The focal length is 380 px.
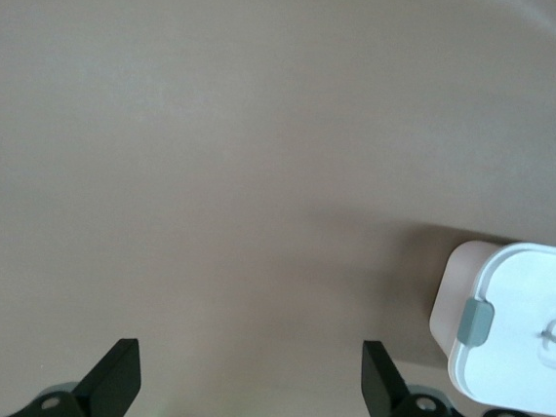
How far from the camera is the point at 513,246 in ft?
1.67

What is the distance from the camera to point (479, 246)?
57.6 centimetres

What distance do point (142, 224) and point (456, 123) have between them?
1.769 ft

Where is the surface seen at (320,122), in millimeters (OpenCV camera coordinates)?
(67, -137, 607)

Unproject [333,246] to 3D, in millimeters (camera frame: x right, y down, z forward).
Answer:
(93, 65, 640)

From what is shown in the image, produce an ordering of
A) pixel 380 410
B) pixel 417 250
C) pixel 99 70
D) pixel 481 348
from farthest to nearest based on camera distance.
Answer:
pixel 417 250 → pixel 99 70 → pixel 481 348 → pixel 380 410

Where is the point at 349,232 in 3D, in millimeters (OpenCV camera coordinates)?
(120, 40, 637)

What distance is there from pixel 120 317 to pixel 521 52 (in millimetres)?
790

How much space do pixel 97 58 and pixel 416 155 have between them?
0.53m

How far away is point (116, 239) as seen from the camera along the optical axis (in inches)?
24.56

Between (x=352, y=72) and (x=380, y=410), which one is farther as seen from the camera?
(x=352, y=72)

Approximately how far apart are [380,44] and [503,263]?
369 mm

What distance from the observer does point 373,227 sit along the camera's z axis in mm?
637

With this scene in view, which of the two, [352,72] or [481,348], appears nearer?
[481,348]

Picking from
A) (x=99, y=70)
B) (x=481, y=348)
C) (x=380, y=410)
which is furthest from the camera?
(x=99, y=70)

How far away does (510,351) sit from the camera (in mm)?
520

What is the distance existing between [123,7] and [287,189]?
0.37m

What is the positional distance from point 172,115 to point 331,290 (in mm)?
392

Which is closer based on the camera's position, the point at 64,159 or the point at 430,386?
the point at 64,159

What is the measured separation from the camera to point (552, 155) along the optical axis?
630 millimetres

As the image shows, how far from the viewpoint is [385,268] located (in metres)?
0.65

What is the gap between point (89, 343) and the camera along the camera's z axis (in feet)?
2.13

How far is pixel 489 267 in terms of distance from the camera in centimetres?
50.6
